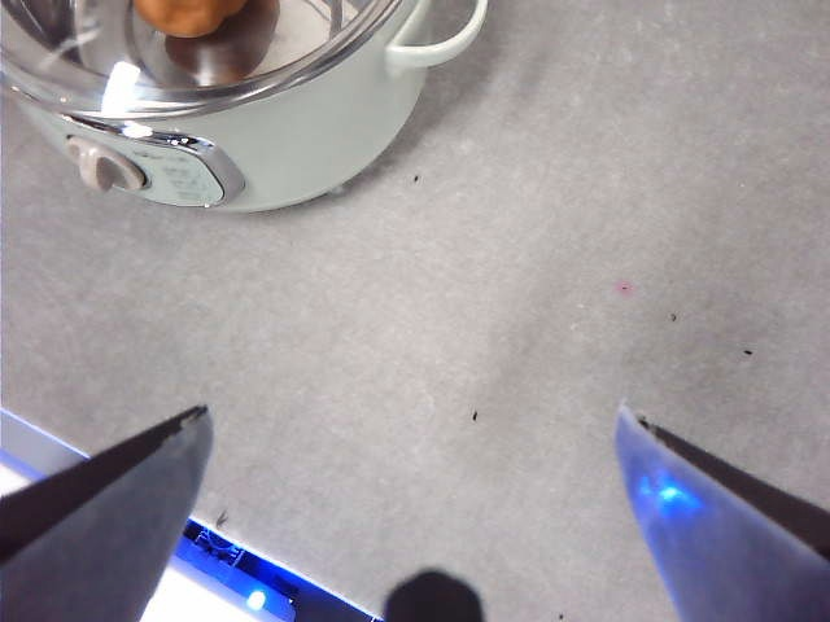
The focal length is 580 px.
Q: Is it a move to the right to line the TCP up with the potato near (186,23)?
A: no
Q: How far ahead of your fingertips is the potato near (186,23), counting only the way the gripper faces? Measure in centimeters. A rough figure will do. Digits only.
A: 25
